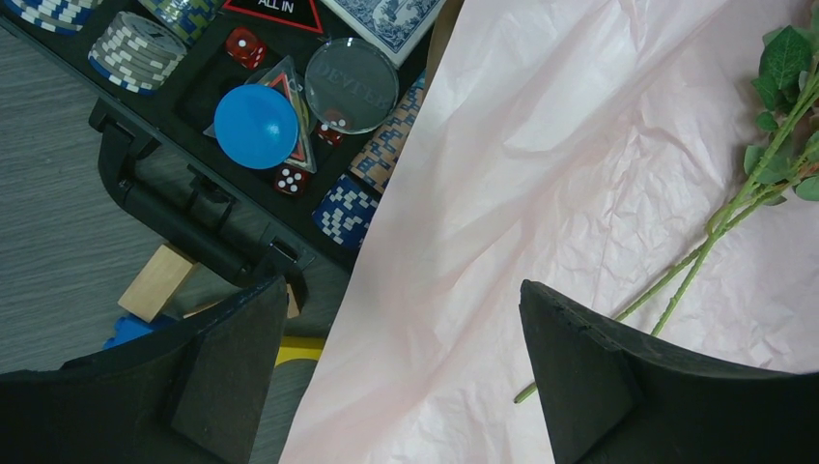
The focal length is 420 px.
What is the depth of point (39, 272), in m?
0.288
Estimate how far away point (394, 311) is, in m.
0.228
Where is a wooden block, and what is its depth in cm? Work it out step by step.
Pixel: (166, 271)
Endpoints: (133, 313), (180, 253)
Apparent size = sqrt((180 - 133)^2 + (313 - 253)^2) = 76 px
Real size ≈ 5.1 cm
Distance = focal length * real size / apparent size = 420 * 5.1 / 76 = 28.2 cm
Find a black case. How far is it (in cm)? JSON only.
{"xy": [140, 121], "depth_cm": 24.4}
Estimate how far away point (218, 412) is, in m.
0.095
